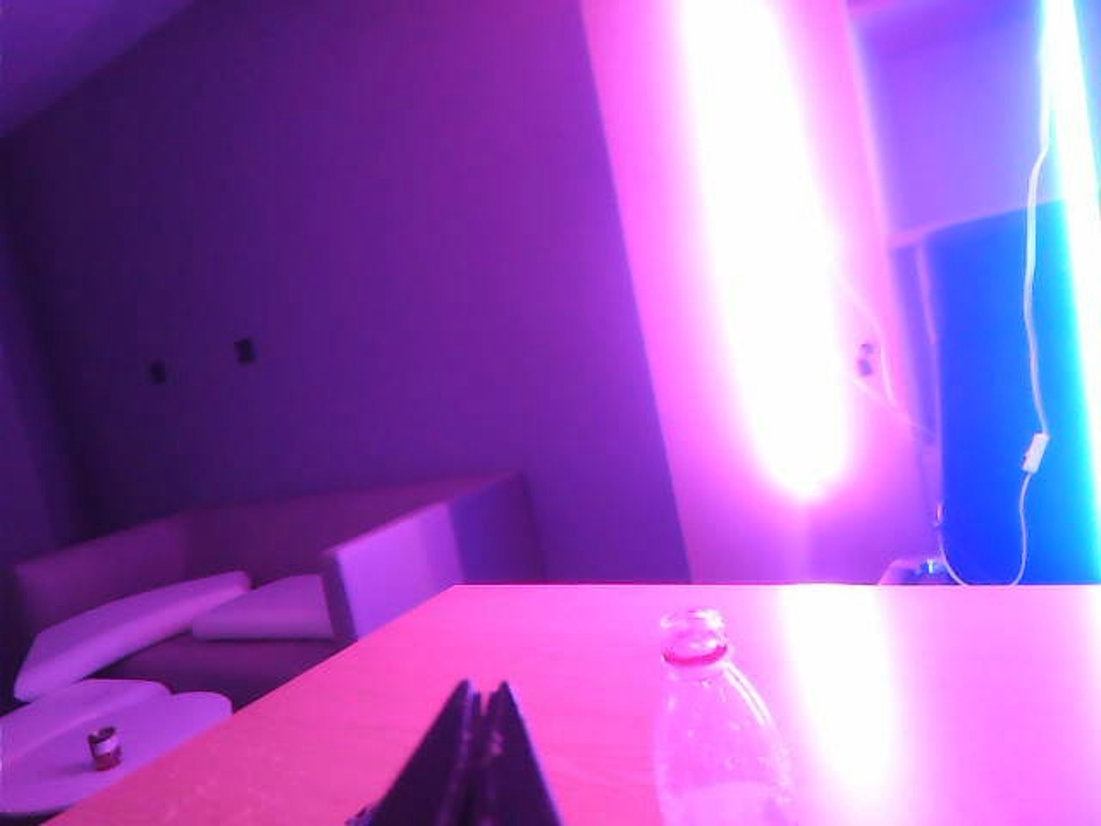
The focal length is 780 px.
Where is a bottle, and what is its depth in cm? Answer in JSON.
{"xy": [719, 756], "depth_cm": 35.7}
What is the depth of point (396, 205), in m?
2.62
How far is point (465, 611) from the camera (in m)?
1.19
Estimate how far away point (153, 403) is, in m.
3.46
